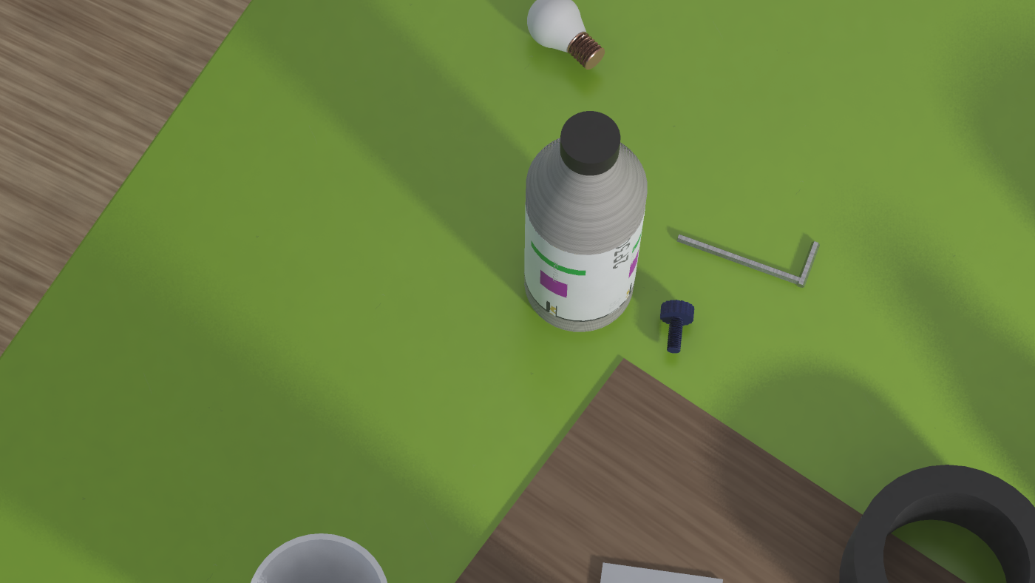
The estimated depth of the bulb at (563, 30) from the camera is 1125mm.
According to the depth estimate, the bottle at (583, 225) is 958mm from the camera.
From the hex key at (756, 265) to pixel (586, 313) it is 111mm.
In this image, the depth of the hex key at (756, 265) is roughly 1086mm.
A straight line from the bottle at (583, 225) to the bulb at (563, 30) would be 208mm long.
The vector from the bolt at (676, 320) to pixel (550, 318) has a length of 72mm.
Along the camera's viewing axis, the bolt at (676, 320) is 1061mm out.
